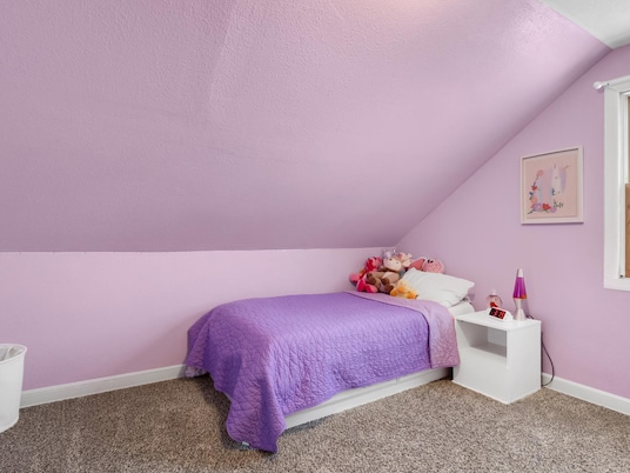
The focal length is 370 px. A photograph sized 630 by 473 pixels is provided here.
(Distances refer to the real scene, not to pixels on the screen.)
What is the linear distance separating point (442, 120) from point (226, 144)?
1.44 m

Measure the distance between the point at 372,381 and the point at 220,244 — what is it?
1.54m

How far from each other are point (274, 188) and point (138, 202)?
2.84ft

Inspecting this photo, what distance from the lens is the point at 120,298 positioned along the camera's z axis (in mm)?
2613

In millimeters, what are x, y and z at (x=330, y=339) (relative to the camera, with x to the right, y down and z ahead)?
(94, 611, 2173)

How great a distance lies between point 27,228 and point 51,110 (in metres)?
0.94

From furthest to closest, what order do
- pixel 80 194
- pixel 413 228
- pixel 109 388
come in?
pixel 413 228 > pixel 109 388 > pixel 80 194

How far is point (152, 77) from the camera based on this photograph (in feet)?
5.32

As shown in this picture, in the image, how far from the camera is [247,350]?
2036 millimetres

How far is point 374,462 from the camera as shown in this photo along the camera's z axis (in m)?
1.77

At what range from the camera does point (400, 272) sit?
357 centimetres

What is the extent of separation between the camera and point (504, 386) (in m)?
2.40

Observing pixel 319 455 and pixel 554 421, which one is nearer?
pixel 319 455

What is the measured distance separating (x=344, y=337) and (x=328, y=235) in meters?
1.27

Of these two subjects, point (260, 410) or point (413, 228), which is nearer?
point (260, 410)

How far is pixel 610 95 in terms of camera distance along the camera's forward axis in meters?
2.34

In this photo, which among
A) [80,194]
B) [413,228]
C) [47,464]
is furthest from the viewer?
[413,228]

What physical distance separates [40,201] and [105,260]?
2.07ft

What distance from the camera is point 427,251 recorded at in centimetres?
362

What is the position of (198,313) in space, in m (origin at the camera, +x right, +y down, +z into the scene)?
(-0.92, 0.61, 2.90)

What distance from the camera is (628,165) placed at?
2348 millimetres

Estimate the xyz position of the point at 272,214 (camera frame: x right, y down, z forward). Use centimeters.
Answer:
(-33, -16, 279)
